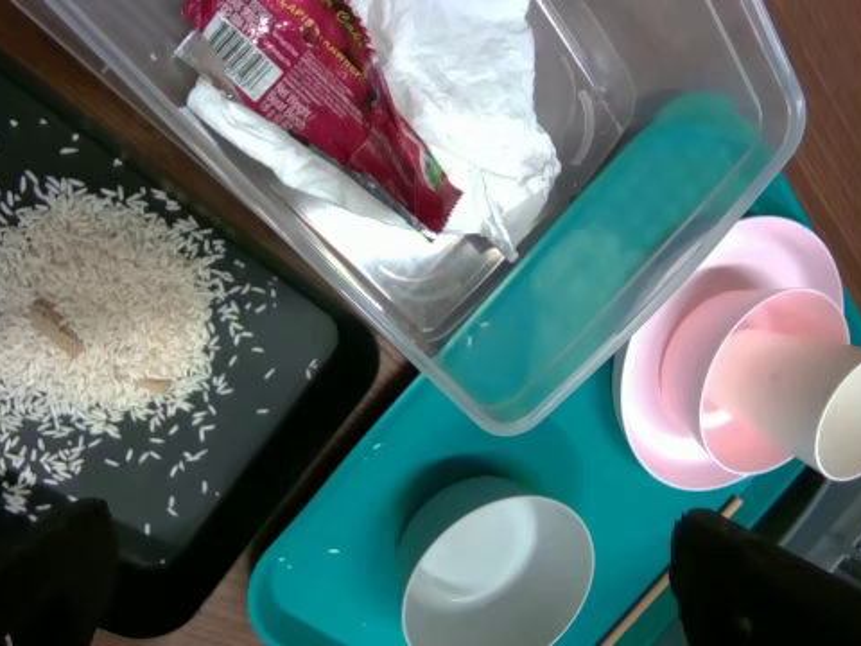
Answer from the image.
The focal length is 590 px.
Determine if the pink bowl located at (799, 313) is positioned left of the end effector.
(A) No
(B) Yes
Answer: (A) No
Test item: indicate whether the small white cup located at (818, 393) is located left or right of the gripper.
(A) left
(B) right
Answer: (B) right
How far does the small white cup located at (818, 393) lie from the point of view of this shot?
(A) 12.2 inches
(B) 21.6 inches
(C) 38.1 inches
(D) 67.3 inches
Answer: (A) 12.2 inches
